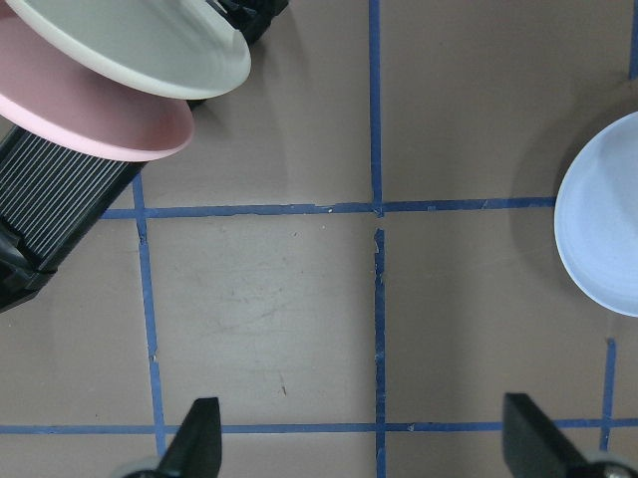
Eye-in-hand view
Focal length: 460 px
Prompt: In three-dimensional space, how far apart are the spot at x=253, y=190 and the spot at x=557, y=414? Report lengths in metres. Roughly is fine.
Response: 0.40 metres

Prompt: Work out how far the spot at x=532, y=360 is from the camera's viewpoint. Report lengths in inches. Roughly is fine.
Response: 19 inches

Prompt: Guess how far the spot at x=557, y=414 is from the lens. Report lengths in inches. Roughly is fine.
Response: 20 inches

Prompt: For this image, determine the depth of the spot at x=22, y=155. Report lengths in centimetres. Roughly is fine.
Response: 44 centimetres

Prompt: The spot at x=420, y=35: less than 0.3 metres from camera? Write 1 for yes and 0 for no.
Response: 0

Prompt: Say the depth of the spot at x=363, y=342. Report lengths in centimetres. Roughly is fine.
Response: 49 centimetres

